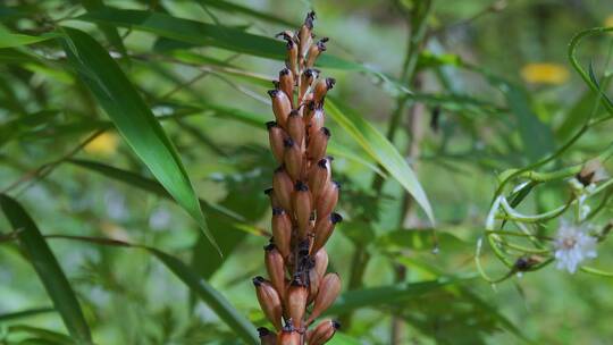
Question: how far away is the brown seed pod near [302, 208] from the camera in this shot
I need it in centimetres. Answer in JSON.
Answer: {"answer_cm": 50}

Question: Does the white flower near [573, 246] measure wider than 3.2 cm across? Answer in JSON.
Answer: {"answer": false}

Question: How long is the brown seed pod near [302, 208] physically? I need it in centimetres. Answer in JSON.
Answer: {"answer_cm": 2}

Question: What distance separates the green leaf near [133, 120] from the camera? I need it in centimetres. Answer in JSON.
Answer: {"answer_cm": 57}

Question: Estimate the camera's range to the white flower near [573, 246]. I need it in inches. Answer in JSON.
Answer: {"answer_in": 21}

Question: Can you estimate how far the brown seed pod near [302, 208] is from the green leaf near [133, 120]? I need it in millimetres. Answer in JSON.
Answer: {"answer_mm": 95}

